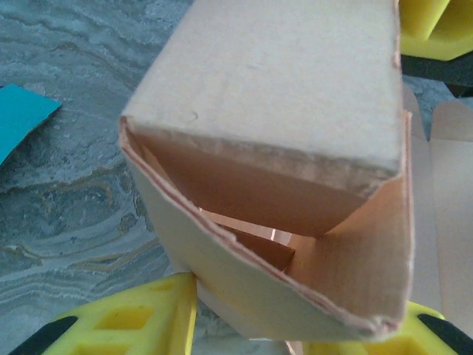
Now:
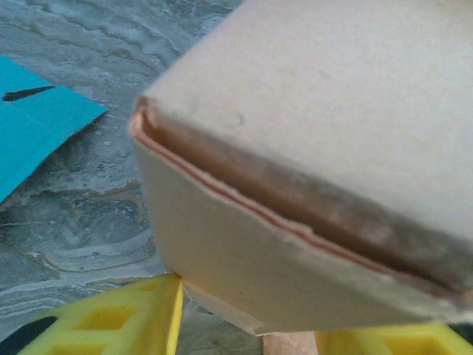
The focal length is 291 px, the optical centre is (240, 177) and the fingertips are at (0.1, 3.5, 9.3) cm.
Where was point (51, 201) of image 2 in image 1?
[20, 197]
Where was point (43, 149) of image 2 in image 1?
[4, 149]
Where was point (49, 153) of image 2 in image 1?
[9, 152]
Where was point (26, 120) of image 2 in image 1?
out of view
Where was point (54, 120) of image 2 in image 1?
[9, 120]
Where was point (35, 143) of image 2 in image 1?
out of view
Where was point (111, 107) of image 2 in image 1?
[65, 101]
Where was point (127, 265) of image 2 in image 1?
[104, 244]
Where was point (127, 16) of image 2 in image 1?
[68, 7]
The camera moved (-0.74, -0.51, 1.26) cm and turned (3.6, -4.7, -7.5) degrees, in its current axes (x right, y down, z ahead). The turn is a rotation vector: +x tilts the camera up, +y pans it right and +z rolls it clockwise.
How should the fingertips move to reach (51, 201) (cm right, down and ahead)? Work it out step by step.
In image 1: (20, 197)
Lens distortion: small
Without the rotation = (20, 197) rotated by (-3.6, 4.7, 7.5) degrees = (53, 188)
Shift in y = 188 - 201 = -13 px
Pixels from centre = 188 - 177 = 11 px
Depth = (focal length * move down - pixels from centre * move ahead) / shift = (291 * (-0.51) - 11 * 1.26) / (-13) = (-148.41 - 13.86) / (-13) = -162.27 / (-13) = 12.5 cm
Right of the camera = (x - centre x) * depth / focal length = (51 - 240) * 12.5 / 291 = -8.1 cm
Down from the camera = (y - centre y) * depth / focal length = (201 - 177) * 12.5 / 291 = 1.0 cm
Offset = (right, down, depth) - fingertips = (-8.1, 1.0, 12.5) - (0.1, 3.5, 9.3) = (-8.2, -2.5, 3.2) cm
Is that point where the fingertips would close? no
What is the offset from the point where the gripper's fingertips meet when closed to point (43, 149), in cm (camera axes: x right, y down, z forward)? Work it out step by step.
In image 1: (4, 149)
Lens distortion: small
Without the rotation = (4, 149) rotated by (-3.6, 4.7, 7.5) degrees = (47, 141)
Shift in y = 141 - 149 = -8 px, too small to triangulate
Estimated depth ≈ 10.9 cm
Right of the camera = (x - centre x) * depth / focal length = (43 - 240) * 10.9 / 291 = -7.4 cm
Down from the camera = (y - centre y) * depth / focal length = (149 - 177) * 10.9 / 291 = -1.0 cm
Offset = (right, down, depth) - fingertips = (-7.4, -1.0, 10.9) - (0.1, 3.5, 9.3) = (-7.5, -4.5, 1.6) cm
Is that point where the fingertips would close? no
